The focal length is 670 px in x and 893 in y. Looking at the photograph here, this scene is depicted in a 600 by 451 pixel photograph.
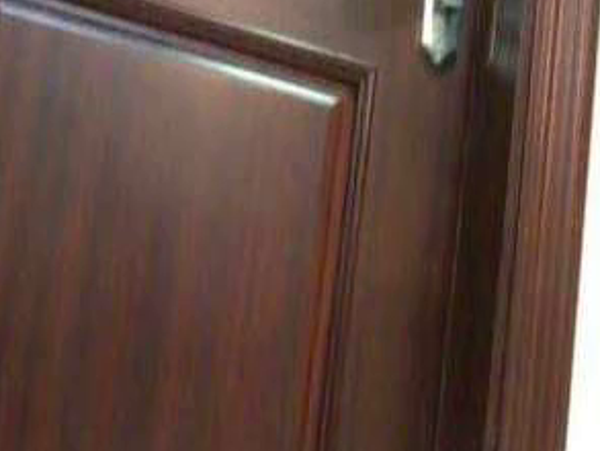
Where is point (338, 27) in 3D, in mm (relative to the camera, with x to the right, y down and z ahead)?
(43, -171, 790)

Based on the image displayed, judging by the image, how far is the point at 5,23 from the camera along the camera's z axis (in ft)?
2.290

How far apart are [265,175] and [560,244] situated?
1.025 feet

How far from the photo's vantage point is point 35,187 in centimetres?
69.0

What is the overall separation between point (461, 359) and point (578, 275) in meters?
0.136

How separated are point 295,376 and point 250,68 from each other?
26.5cm

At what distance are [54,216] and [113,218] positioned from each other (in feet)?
0.204

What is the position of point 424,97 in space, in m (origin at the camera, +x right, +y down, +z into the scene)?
(0.146, -0.112, 0.809)

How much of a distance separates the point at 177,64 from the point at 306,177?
6.80 inches

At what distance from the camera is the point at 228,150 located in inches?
29.33

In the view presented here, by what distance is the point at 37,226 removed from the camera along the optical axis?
687mm

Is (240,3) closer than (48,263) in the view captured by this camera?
No

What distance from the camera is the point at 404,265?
0.782 m

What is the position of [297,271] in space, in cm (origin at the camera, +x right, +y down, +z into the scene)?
(-0.4, 4.0, 75.2)

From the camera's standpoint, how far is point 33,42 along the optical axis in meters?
0.704

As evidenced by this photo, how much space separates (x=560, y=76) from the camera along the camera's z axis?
0.711m

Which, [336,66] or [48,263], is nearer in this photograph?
[48,263]

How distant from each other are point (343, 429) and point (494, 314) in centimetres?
19.1

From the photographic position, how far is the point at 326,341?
753 millimetres

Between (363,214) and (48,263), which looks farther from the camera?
(363,214)

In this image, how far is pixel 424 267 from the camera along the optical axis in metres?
0.788
